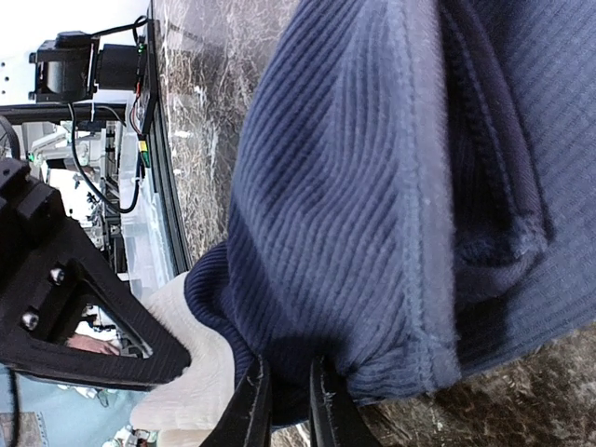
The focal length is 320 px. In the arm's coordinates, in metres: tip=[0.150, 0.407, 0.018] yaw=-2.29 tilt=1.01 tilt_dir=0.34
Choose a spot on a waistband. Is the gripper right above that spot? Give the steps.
Waistband: at (191, 372)
Spot straight below the gripper: (290, 385)
Offset right in the image: about -0.037 m
Offset up in the image: about -0.006 m (as if seen from straight overhead; perspective puts the point's pixel above the landing spot)
Image right, in the arm's axes = (cos(yaw), sin(yaw)) = (cos(-2.29), sin(-2.29)) = (-0.659, -0.752)
Image up, in the arm's axes = (-sin(yaw), cos(yaw)) = (0.752, -0.659)
Move = offset right * image right + offset up * image up = -0.037 * (-0.659, -0.752) + (-0.006) * (0.752, -0.659) = (0.020, 0.032) m
Goal = tip + move = (0.150, 0.407) + (0.020, 0.032) = (0.170, 0.439) m
Distance to move = sqrt(0.020^2 + 0.032^2) = 0.038 m
Lined up (within 0.02 m)? 0.038 >= 0.02, so no
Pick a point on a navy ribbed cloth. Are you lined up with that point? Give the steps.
Navy ribbed cloth: at (372, 187)
Spot straight below the gripper: (290, 385)
Offset right in the image: about 0.039 m
Offset up in the image: about 0.059 m
Image right, in the arm's axes = (cos(yaw), sin(yaw)) = (cos(-2.29), sin(-2.29)) = (-0.659, -0.752)
Image up, in the arm's axes = (-sin(yaw), cos(yaw)) = (0.752, -0.659)
Move = offset right * image right + offset up * image up = 0.039 * (-0.659, -0.752) + 0.059 * (0.752, -0.659) = (0.019, -0.068) m
Goal = tip + move = (0.150, 0.407) + (0.019, -0.068) = (0.169, 0.339) m
Distance to move = sqrt(0.019^2 + (-0.068)^2) = 0.071 m
Lined up (within 0.02 m)? 0.071 >= 0.02, so no
